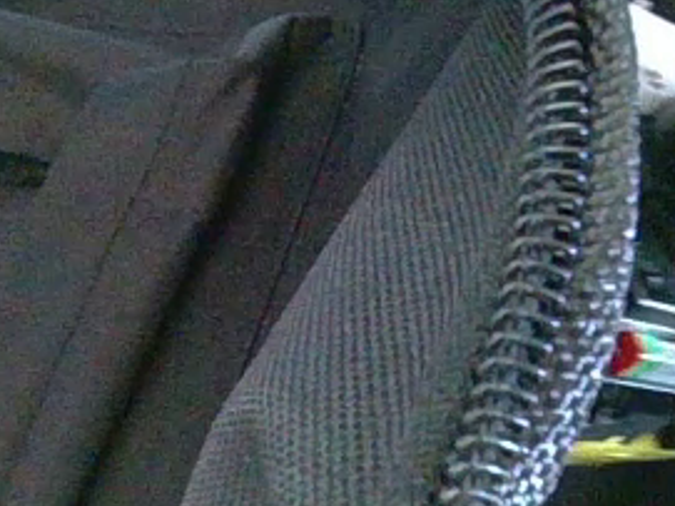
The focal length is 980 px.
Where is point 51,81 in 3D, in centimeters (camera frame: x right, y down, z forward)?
(-9.1, -5.5, 31.0)

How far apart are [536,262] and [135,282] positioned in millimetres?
212

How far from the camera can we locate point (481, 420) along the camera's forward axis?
7.0 centimetres

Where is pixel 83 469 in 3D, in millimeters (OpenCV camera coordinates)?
(-68, 58, 261)

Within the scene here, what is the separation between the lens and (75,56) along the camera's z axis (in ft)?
1.012

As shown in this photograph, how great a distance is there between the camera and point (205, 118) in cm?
28.5

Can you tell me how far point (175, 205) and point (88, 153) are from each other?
3.9 centimetres

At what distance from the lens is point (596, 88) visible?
79 millimetres

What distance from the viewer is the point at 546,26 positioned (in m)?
0.083

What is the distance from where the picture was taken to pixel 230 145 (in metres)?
0.278

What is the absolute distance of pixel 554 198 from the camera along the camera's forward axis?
7.6 cm

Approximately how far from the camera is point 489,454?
70 mm

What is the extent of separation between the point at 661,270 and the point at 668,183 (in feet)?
0.059

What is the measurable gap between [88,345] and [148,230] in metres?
0.036

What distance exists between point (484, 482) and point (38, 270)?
242 mm

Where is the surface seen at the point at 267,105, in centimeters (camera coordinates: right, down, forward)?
(-2.1, -4.3, 28.7)

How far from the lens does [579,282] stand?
0.241ft

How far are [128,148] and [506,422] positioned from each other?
0.237m

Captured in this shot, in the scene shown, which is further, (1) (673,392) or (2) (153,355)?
(2) (153,355)
